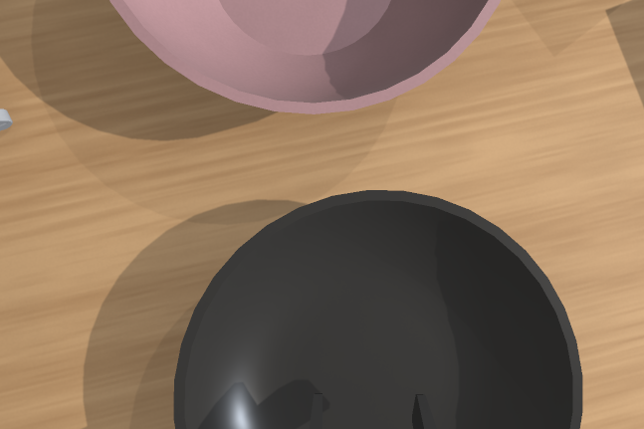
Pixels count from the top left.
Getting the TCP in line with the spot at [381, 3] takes 0.7 cm to the right and 9.6 cm up.
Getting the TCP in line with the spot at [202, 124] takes 5.3 cm to the left and 6.1 cm up.
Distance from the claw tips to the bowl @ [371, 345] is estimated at 2.4 cm.
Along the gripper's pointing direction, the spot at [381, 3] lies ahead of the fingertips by 8.5 cm.
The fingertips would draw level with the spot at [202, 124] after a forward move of 6.3 cm.
